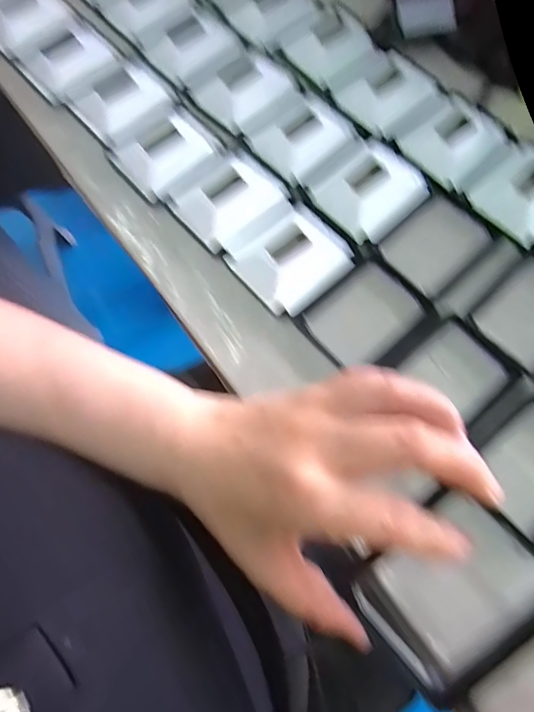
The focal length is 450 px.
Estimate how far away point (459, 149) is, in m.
0.344
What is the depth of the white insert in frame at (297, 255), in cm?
31.7
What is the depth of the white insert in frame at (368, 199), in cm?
33.7
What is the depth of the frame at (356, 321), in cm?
31.1
